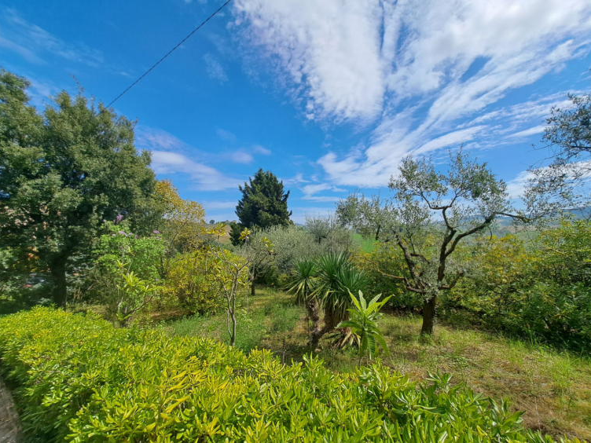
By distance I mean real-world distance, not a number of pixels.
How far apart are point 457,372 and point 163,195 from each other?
14.6 meters

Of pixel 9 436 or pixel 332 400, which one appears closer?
pixel 332 400

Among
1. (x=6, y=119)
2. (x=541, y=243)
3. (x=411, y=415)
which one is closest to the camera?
(x=411, y=415)

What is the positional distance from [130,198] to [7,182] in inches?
131

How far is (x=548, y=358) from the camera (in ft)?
12.1

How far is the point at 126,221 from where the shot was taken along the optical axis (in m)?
8.55

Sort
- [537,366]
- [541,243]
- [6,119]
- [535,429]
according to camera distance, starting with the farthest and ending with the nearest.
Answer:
[6,119] > [541,243] > [537,366] > [535,429]

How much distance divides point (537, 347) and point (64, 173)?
49.8 ft

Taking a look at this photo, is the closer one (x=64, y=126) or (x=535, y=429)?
(x=535, y=429)

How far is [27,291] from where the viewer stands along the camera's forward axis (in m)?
8.32

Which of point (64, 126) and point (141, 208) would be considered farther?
point (141, 208)

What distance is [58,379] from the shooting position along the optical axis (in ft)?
6.62

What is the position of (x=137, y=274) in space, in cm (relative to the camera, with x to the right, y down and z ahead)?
(-508, 171, 662)

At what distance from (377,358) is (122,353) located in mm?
2549

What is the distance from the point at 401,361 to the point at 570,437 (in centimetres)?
207

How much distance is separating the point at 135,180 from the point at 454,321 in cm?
1356

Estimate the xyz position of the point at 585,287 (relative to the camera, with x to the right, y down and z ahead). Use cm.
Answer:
(590, 136, 420)

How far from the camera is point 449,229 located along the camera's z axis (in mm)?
5237

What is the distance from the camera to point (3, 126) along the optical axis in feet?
23.3

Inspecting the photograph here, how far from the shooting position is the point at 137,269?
6549 millimetres

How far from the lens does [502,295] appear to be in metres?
5.70

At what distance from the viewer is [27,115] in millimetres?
7563

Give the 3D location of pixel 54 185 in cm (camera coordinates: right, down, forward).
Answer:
(-848, -125, 727)
